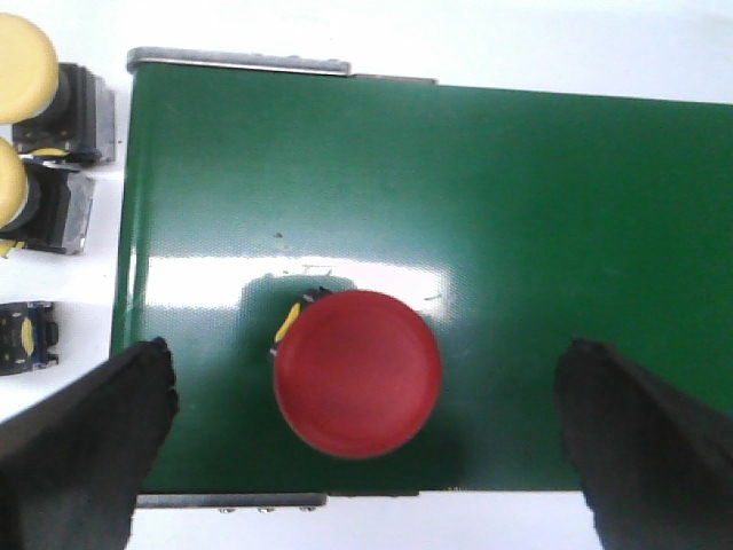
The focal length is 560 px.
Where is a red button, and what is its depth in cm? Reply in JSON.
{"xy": [357, 361], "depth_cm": 14.3}
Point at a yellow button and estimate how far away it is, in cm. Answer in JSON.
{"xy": [29, 63], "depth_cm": 18.9}
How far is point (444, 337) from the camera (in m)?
0.202
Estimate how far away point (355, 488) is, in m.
0.194
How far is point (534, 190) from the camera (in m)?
0.210
